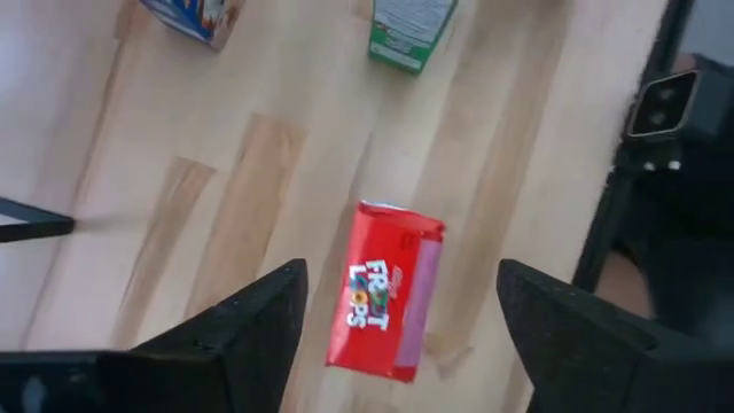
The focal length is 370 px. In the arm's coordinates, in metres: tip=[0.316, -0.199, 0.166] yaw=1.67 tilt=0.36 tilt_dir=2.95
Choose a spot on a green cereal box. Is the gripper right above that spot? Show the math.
Green cereal box: at (408, 21)
Spot straight below the gripper: (383, 255)
Offset right in the image ≈ 0.021 m
Offset up in the image ≈ 0.122 m
Image right, in the arm's axes = (cos(yaw), sin(yaw)) = (cos(1.67), sin(1.67)) = (-0.099, 0.995)
Image up, in the arm's axes = (-sin(yaw), cos(yaw)) = (-0.995, -0.099)
Move = offset right × image right + offset up × image up = 0.021 × (-0.099, 0.995) + 0.122 × (-0.995, -0.099) = (-0.123, 0.009) m
Goal = tip + move = (0.316, -0.199) + (-0.123, 0.009) = (0.193, -0.190) m
Distance to move = √((-0.123)² + 0.009²) = 0.123 m
Lined up (within 0.02 m)? 0.123 ≥ 0.02, so no
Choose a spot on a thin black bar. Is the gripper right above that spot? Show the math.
Thin black bar: at (47, 224)
Spot straight below the gripper: (383, 255)
Offset right in the image ≈ -0.209 m
Offset up in the image ≈ 0.011 m
Image right, in the arm's axes = (cos(yaw), sin(yaw)) = (cos(1.67), sin(1.67)) = (-0.099, 0.995)
Image up, in the arm's axes = (-sin(yaw), cos(yaw)) = (-0.995, -0.099)
Move = offset right × image right + offset up × image up = -0.209 × (-0.099, 0.995) + 0.011 × (-0.995, -0.099) = (0.010, -0.209) m
Goal = tip + move = (0.316, -0.199) + (0.010, -0.209) = (0.326, -0.408) m
Distance to move = √(0.010² + (-0.209)²) = 0.209 m
Lined up (within 0.02 m)? 0.209 ≥ 0.02, so no
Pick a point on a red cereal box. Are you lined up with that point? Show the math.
Red cereal box: at (396, 240)
Spot straight below the gripper: (383, 255)
Offset right in the image ≈ 0.006 m
Offset up in the image ≈ 0.006 m
Image right, in the arm's axes = (cos(yaw), sin(yaw)) = (cos(1.67), sin(1.67)) = (-0.099, 0.995)
Image up, in the arm's axes = (-sin(yaw), cos(yaw)) = (-0.995, -0.099)
Move = offset right × image right + offset up × image up = 0.006 × (-0.099, 0.995) + 0.006 × (-0.995, -0.099) = (-0.007, 0.005) m
Goal = tip + move = (0.316, -0.199) + (-0.007, 0.005) = (0.309, -0.194) m
Distance to move = √((-0.007)² + 0.005²) = 0.009 m
Lined up (within 0.02 m)? 0.009 < 0.02, so yes
